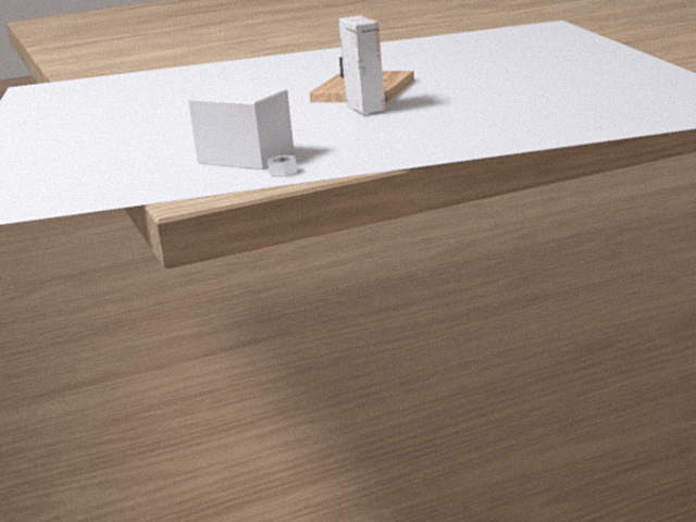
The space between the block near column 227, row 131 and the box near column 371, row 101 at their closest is 9.0 centimeters.
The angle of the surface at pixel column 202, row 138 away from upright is 0°.
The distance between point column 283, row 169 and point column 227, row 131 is 4.8 centimeters.
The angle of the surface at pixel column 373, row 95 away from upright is 0°.
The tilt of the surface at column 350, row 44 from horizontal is 90°.
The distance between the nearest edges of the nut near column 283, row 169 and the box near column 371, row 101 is 12.0 centimeters.
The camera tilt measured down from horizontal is 22°.
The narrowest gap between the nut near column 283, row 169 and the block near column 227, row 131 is 0.7 centimeters.
